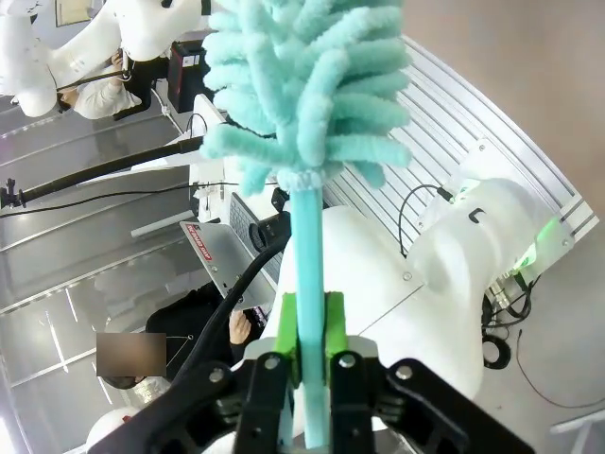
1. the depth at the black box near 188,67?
About 197.9 cm.
